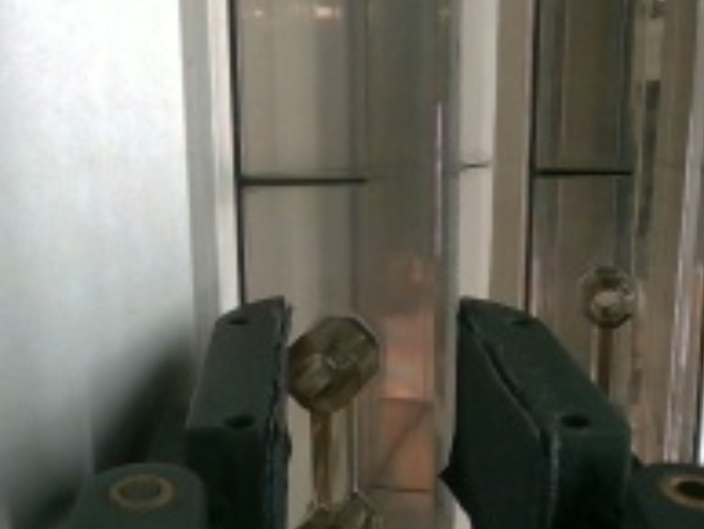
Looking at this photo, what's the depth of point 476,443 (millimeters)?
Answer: About 86 millimeters.
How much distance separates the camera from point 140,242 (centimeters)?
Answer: Its depth is about 9.1 centimeters.
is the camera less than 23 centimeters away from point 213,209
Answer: yes
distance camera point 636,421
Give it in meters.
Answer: It's roughly 0.159 meters from the lens.
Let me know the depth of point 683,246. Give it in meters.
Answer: About 0.153 meters from the camera.
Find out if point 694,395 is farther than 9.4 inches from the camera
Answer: no
